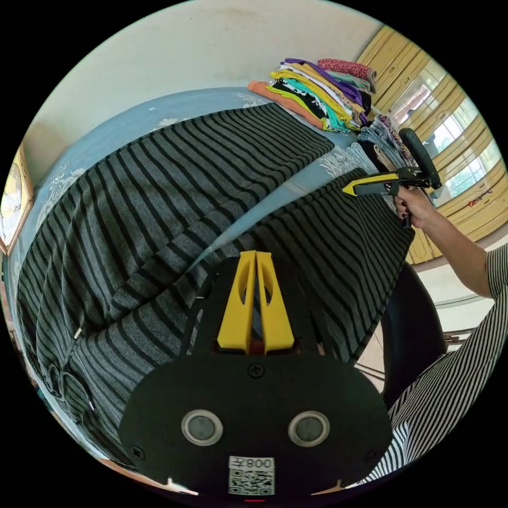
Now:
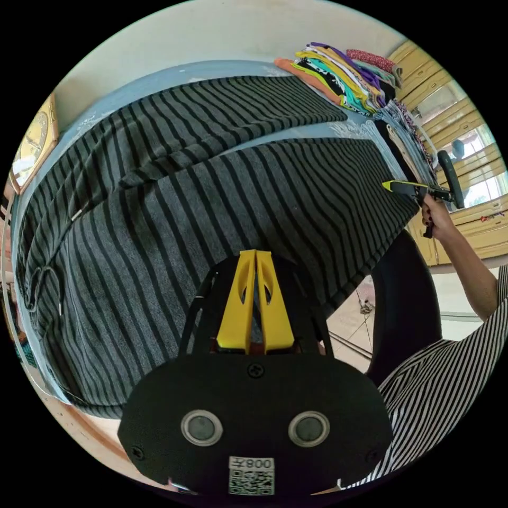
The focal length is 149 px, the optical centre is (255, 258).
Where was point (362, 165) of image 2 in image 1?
[361, 207]
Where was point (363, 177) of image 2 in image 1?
[365, 222]
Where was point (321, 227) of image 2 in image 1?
[333, 308]
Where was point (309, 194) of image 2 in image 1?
[318, 274]
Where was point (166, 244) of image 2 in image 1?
hidden
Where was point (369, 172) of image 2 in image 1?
[368, 212]
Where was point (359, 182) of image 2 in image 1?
[362, 232]
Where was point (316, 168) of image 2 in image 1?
[321, 235]
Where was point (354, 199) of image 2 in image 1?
[360, 259]
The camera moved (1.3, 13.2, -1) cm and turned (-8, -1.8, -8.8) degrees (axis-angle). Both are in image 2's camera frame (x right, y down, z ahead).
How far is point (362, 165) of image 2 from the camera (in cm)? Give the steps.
Same point in image 1: (361, 207)
Lens distortion: too large to triangulate
Depth by eye ~ 31.7 cm
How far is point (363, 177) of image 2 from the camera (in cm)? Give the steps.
Same point in image 1: (365, 222)
Lens distortion: too large to triangulate
Depth by eye ~ 30.9 cm
